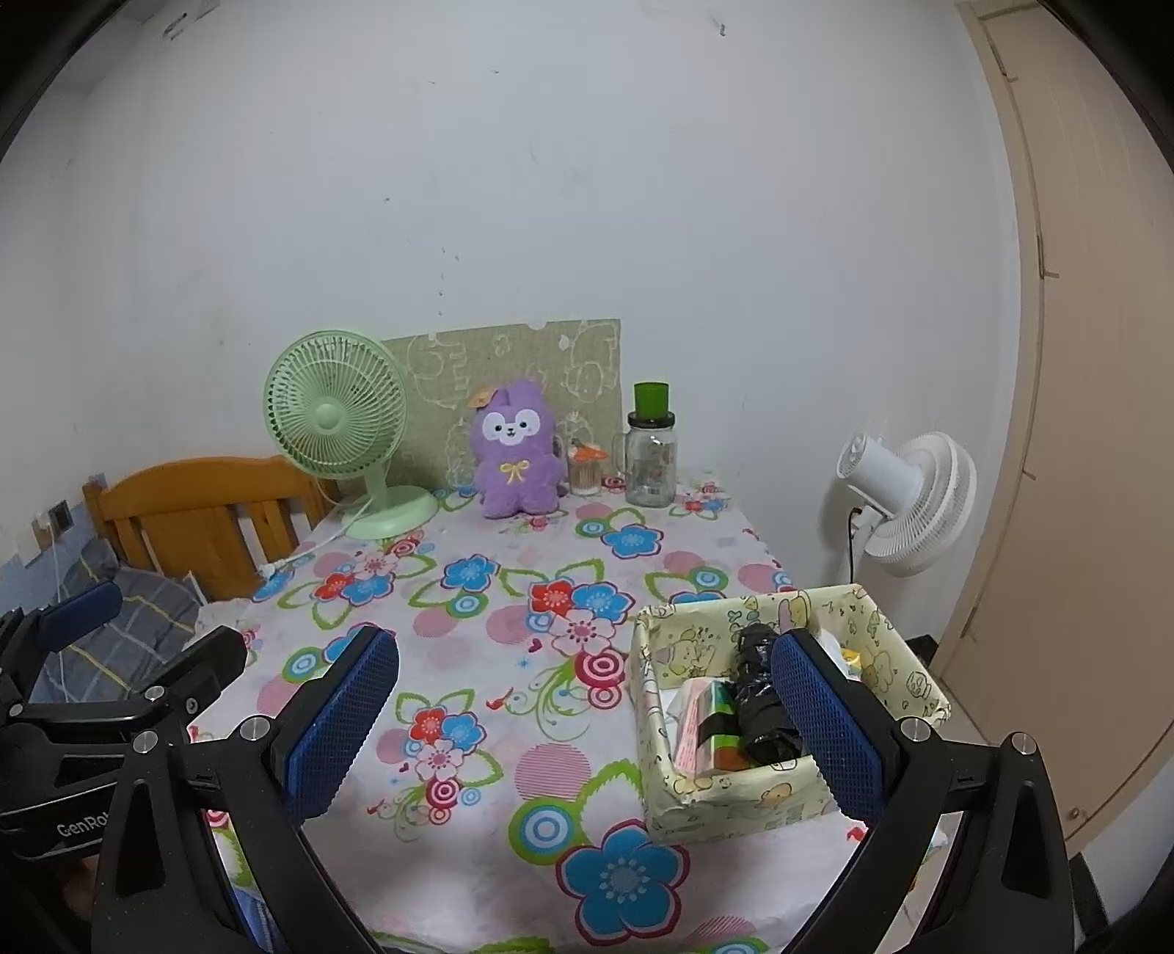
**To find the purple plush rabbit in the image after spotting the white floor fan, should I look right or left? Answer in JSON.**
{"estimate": "left"}

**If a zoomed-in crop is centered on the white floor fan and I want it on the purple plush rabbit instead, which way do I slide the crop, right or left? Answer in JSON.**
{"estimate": "left"}

